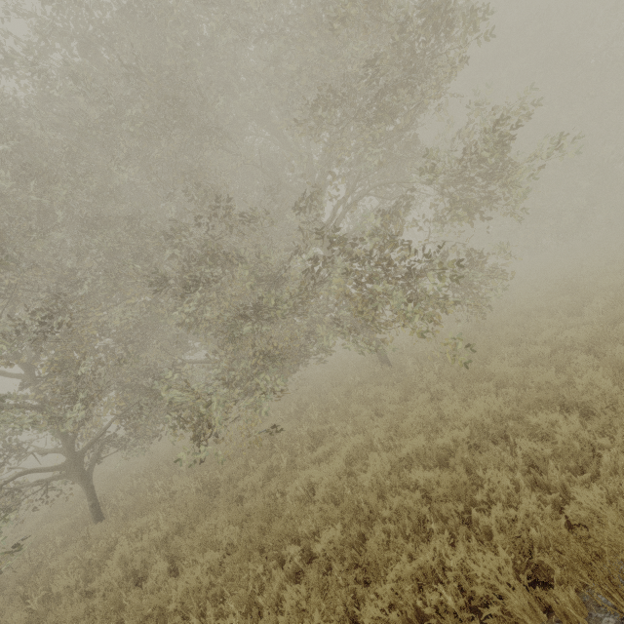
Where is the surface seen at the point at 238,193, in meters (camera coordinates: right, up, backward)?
(-2.94, 4.73, -12.45)

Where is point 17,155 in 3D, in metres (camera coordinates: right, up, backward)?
(-7.41, 3.93, -7.84)

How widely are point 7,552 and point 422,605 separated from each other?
29.6ft

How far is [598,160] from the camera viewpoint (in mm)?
15711

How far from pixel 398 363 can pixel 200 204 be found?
28.4 feet

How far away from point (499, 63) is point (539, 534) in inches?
817

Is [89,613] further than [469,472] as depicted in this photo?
Yes

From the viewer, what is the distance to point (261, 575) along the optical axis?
4637 mm

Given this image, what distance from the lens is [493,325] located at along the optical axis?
10.8 meters

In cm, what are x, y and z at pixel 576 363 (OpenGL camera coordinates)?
(603, -117, -711)

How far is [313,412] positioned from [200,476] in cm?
357

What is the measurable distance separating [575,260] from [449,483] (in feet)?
50.9

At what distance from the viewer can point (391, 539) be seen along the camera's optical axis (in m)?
4.29

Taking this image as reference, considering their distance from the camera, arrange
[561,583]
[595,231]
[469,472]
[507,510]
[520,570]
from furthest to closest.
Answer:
1. [595,231]
2. [469,472]
3. [507,510]
4. [520,570]
5. [561,583]

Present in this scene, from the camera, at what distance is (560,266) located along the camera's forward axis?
15.3 meters

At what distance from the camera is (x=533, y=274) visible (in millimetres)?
15148

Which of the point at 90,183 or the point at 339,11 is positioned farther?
the point at 90,183

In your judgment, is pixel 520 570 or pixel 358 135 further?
pixel 358 135

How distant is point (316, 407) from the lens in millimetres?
10570

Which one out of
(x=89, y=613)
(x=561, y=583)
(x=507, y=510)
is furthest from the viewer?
(x=89, y=613)

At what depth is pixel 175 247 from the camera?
26.4 feet

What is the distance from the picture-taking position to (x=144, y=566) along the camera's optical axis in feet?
21.8

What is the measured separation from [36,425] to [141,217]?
641 centimetres
